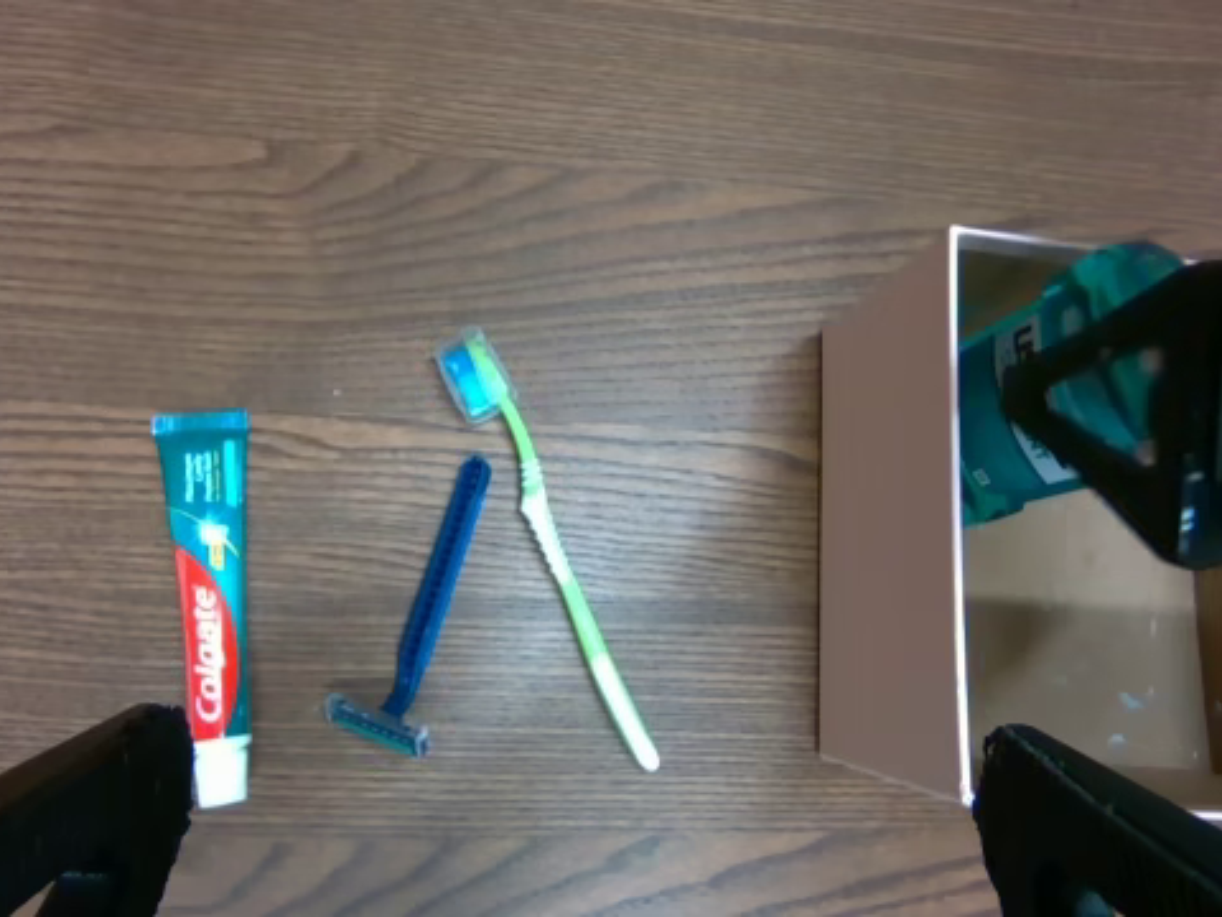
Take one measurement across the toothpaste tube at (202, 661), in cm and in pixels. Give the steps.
Physical size ≈ 14.4 cm
Endpoints: (201, 414), (204, 806)
Size in the image = √((204 − 201)² + (806 − 414)²) = 392 px
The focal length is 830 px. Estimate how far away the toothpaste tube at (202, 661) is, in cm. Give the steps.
Depth = focal length × physical size / size in the image = 830 × 14.4 / 392 = 30.5 cm
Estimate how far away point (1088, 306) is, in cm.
25.0
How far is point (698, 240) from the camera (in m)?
0.377
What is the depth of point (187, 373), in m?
0.331
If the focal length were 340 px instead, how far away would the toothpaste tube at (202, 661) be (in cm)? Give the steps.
Depth = focal length × physical size / size in the image = 340 × 14.4 / 392 = 12.5 cm
